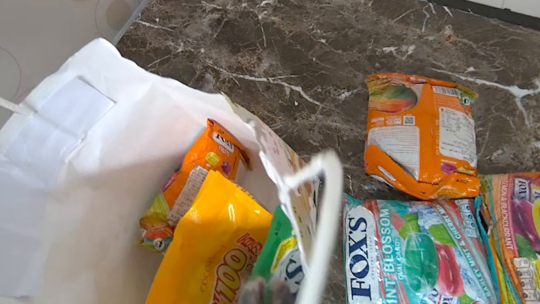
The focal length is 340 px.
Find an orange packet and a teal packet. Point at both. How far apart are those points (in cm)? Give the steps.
Orange packet: pixel (421, 128), depth ≈ 37.5 cm
Teal packet: pixel (421, 290), depth ≈ 31.8 cm
Offset across the image ≈ 14.4 cm
Depth offset = 37.5 - 31.8 = 5.7 cm
Total distance = sqrt(offset across the image^2 + depth offset^2) = sqrt(14.4^2 + 5.7^2) = 15.5 cm
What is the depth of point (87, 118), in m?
0.245
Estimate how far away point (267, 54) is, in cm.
52.4
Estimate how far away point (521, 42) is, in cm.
43.8
